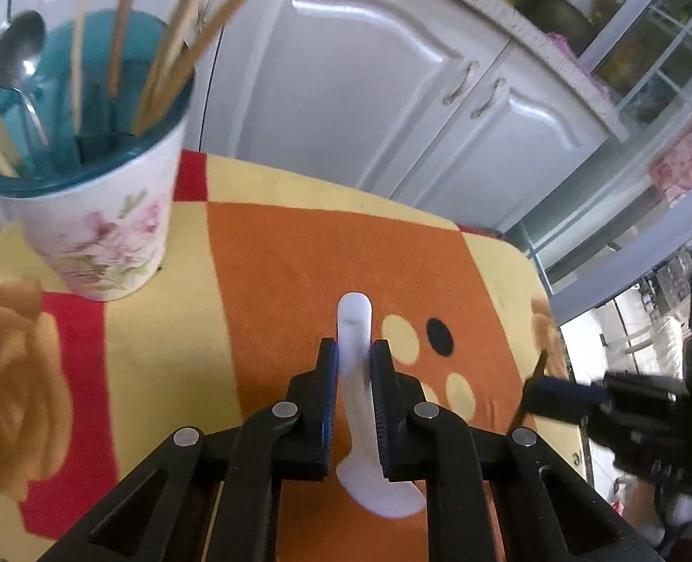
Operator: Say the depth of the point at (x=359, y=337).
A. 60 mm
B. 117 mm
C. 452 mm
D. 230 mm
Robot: B
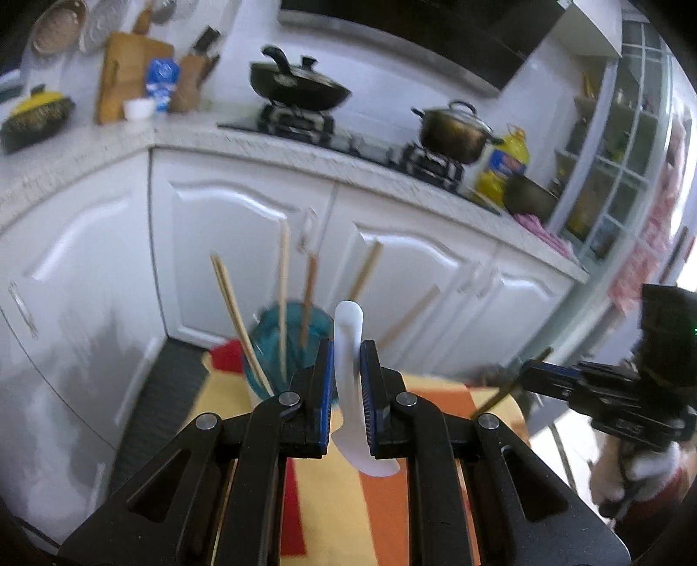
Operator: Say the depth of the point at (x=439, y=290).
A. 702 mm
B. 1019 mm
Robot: A
